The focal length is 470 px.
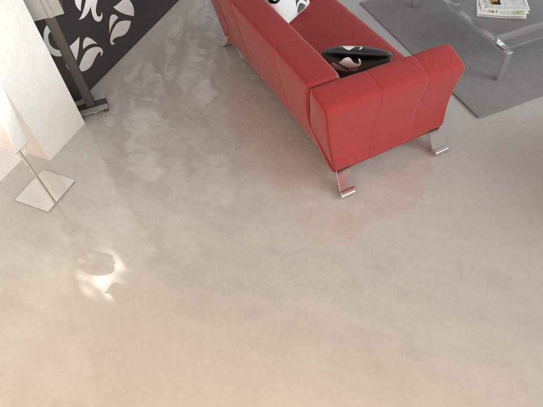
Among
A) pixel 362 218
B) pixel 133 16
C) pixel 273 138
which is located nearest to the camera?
pixel 362 218

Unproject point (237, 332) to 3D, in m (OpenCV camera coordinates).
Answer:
(-0.18, 0.66, 2.41)

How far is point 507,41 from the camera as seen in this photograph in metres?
3.28

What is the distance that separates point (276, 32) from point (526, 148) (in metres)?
1.78

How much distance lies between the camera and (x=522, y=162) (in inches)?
117

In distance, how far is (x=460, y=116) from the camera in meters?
3.27

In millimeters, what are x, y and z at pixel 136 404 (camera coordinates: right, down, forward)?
(-640, 951, 2222)

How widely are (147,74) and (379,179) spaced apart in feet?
6.81

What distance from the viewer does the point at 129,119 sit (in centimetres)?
347

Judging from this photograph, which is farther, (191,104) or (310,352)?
(191,104)

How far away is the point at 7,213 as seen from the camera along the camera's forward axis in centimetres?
300

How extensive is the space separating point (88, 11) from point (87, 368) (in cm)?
255

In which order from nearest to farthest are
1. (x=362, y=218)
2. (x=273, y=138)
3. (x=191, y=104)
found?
(x=362, y=218)
(x=273, y=138)
(x=191, y=104)

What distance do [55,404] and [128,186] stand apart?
1.36m

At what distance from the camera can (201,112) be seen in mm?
3474

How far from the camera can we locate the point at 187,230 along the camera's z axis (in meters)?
2.82

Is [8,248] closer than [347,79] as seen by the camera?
No

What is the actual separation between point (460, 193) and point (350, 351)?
1.22 meters

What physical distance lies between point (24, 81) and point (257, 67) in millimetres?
1494

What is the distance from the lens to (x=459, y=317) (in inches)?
93.8

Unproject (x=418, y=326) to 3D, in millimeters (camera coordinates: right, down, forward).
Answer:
(738, 621, 2368)

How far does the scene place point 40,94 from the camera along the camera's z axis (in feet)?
9.93
